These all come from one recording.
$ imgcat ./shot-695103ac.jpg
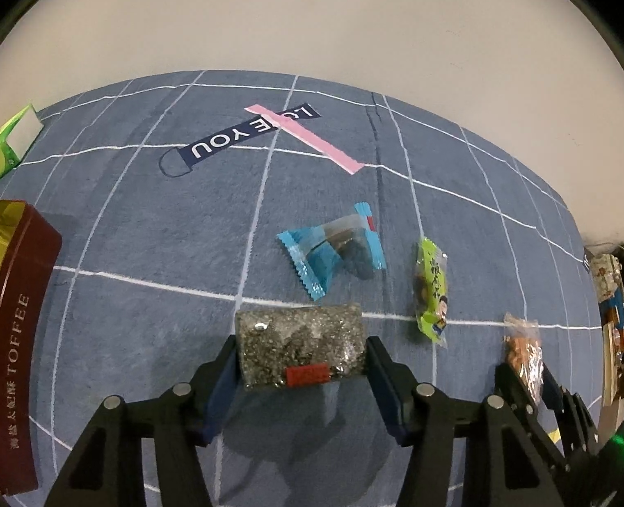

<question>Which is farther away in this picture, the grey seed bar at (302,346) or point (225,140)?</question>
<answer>Point (225,140)</answer>
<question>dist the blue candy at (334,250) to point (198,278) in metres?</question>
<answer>Around 0.080 m</answer>
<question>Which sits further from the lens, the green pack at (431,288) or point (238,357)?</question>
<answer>The green pack at (431,288)</answer>
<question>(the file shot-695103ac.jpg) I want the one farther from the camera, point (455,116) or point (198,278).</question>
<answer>Point (455,116)</answer>
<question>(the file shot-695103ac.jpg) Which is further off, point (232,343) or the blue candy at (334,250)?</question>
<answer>The blue candy at (334,250)</answer>
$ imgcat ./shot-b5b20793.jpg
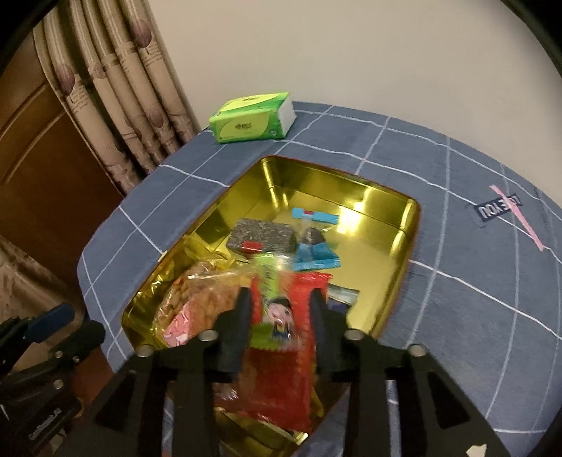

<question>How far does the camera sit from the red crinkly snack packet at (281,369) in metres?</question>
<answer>Around 0.102 m</answer>
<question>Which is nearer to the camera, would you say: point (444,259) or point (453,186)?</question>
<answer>Point (444,259)</answer>
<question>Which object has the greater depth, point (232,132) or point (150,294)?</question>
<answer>Point (232,132)</answer>
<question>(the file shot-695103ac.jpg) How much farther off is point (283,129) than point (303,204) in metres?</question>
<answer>Around 0.037 m</answer>
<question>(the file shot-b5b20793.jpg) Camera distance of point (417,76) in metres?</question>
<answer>Around 0.240 m</answer>
